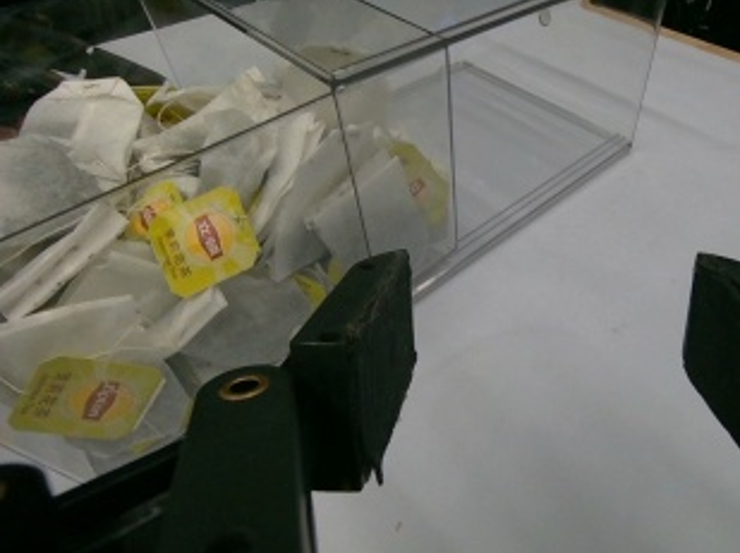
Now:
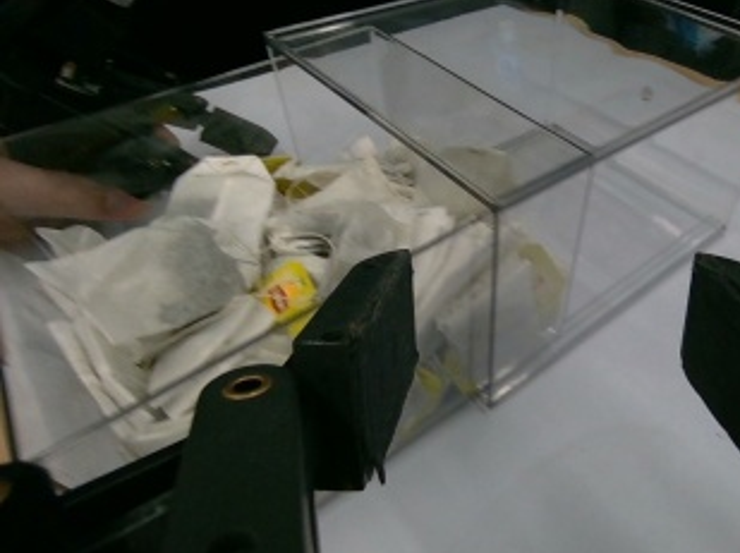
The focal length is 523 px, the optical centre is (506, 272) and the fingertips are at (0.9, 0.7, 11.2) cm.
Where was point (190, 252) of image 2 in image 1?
[40, 168]
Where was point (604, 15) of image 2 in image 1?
out of view
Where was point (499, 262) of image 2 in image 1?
[356, 151]
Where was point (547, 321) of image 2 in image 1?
[438, 232]
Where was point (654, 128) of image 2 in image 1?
[500, 18]
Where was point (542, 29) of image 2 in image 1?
out of view
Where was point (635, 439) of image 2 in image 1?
[533, 339]
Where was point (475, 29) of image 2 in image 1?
out of view
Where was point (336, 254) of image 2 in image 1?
[205, 168]
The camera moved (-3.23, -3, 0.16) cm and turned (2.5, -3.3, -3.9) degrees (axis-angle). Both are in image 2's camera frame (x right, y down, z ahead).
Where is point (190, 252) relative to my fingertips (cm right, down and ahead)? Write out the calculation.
Match in image 1: (40, 168)
Lens distortion: small
With the camera's turn undone = (40, 168) rotated by (-2.5, 3.3, 3.9) degrees = (102, 167)
Disparity in x = 102 − 190 = -88 px
Pixels from centre = 102 − 506 = -404 px
Depth = (focal length × move right − pixels from centre × move ahead) / disparity = (523 × (-3.23) − (-404) × 0.16) / (-88) = (-1689.29 − (-64.64)) / (-88) = -1624.65 / (-88) = 18.5 cm
Right of the camera = (x − centre x) × depth / focal length = (190 − 506) × 18.5 / 523 = -11.2 cm
Down from the camera = (y − centre y) × depth / focal length = (252 − 272) × 18.5 / 523 = -0.7 cm
Offset = (right, down, depth) − fingertips = (-11.2, -0.7, 18.5) − (0.9, 0.7, 11.2) = (-12.1, -1.4, 7.3) cm
If I closed now, would that point be between the fingertips? no
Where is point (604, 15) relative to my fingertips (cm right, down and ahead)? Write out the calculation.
Match in image 1: out of view, so can't triangulate
Depth ≈ 30.6 cm
Right of the camera ≈ 5.8 cm
Down from the camera ≈ -15.2 cm
Offset = (right, down, depth) − fingertips = (5.8, -15.2, 30.6) − (0.9, 0.7, 11.2) = (4.9, -15.9, 19.4) cm
If I closed now, would that point be between the fingertips? no
